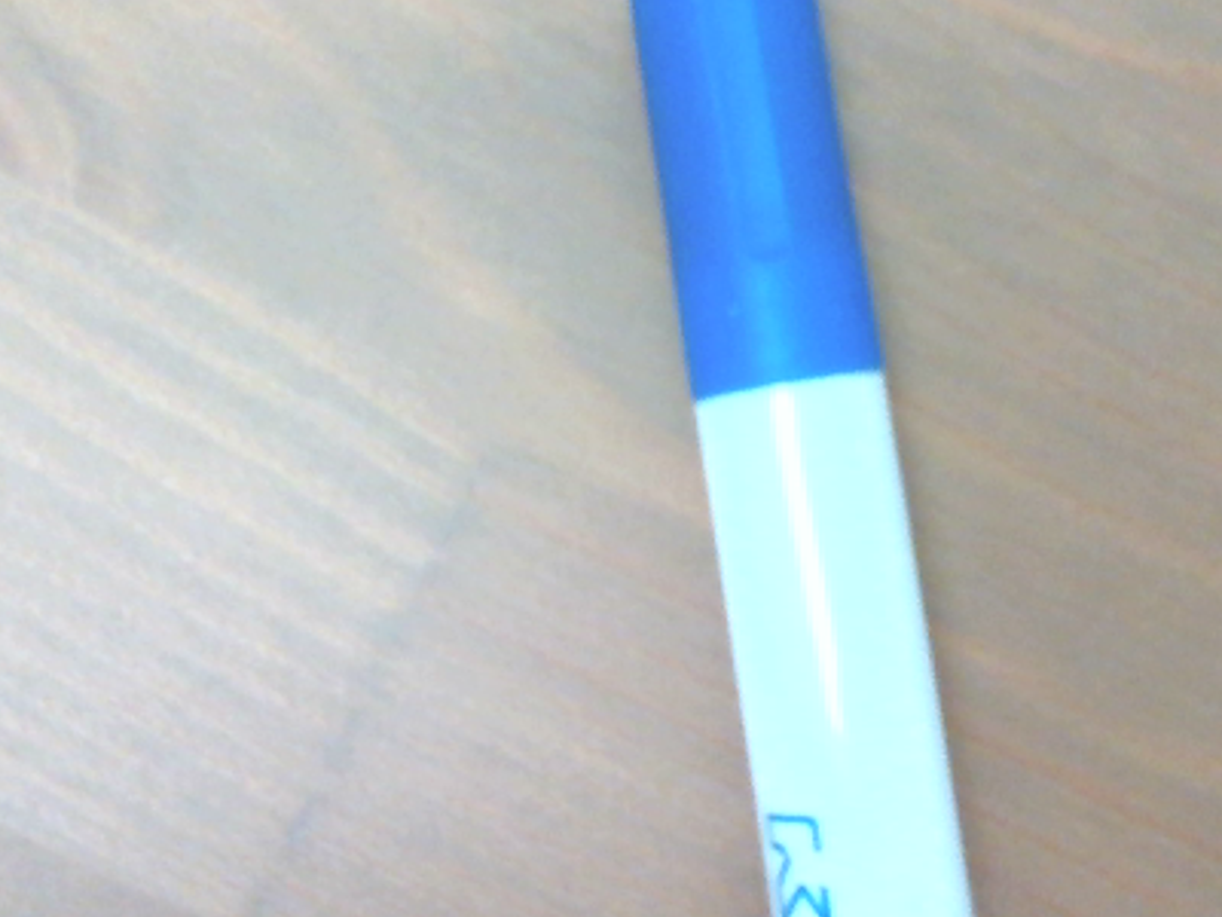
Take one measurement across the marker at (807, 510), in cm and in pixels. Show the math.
Real size ≈ 1.4 cm
Opposite edges: (714, 525), (901, 496)
Apparent size = √((901 − 714)² + (525 − 496)²) = 189 px
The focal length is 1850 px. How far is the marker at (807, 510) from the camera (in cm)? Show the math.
Depth = focal length × real size / apparent size = 1850 × 1.4 / 189 = 13.7 cm
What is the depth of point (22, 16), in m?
0.15
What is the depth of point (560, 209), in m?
0.15
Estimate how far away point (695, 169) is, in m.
0.14
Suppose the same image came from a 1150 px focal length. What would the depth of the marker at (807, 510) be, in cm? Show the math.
Depth = focal length × real size / apparent size = 1150 × 1.4 / 189 = 8.5 cm
